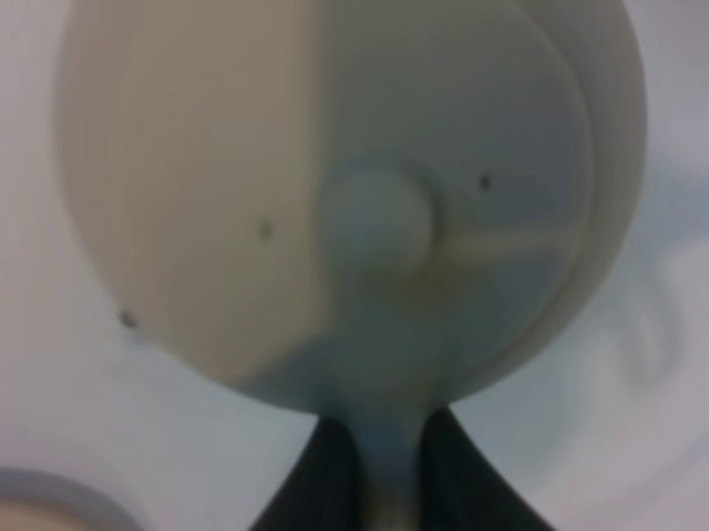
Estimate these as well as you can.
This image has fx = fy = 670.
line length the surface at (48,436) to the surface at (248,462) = 61 mm.
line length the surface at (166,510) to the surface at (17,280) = 88 mm.
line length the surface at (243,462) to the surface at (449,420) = 129 mm.
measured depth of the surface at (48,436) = 195 mm.
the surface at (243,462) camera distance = 220 mm.
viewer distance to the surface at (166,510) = 216 mm.
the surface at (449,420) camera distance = 108 mm.
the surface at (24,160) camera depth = 171 mm.
